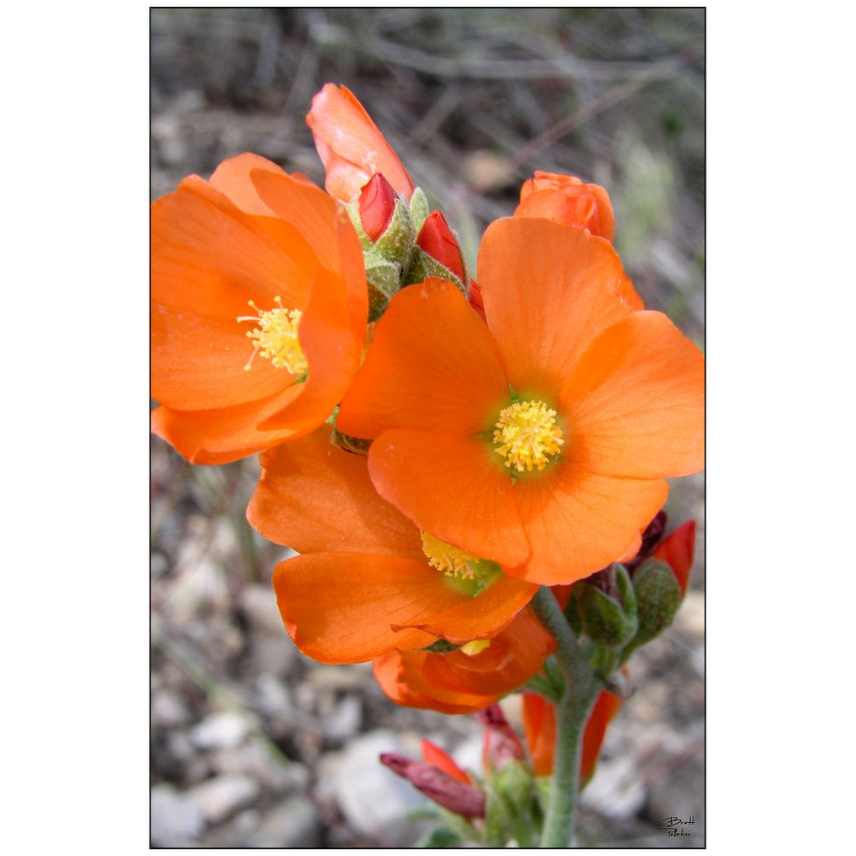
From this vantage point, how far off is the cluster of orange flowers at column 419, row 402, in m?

0.121 metres

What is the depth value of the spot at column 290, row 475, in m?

0.126 metres

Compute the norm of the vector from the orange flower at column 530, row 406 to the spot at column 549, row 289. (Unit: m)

0.011 metres

